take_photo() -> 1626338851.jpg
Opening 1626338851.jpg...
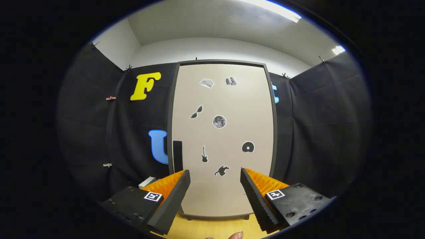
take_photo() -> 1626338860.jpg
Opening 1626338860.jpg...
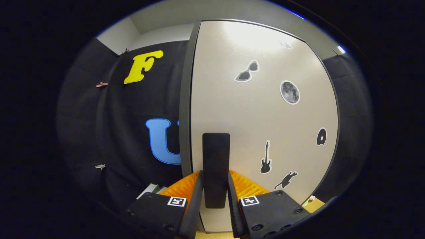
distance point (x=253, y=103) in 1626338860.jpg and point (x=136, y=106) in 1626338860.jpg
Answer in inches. about 27.5 inches
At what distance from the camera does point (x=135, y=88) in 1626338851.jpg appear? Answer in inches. about 29.9 inches
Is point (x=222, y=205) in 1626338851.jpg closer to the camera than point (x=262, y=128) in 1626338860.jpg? no
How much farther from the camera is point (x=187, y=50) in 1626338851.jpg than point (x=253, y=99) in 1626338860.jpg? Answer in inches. 31.8 inches
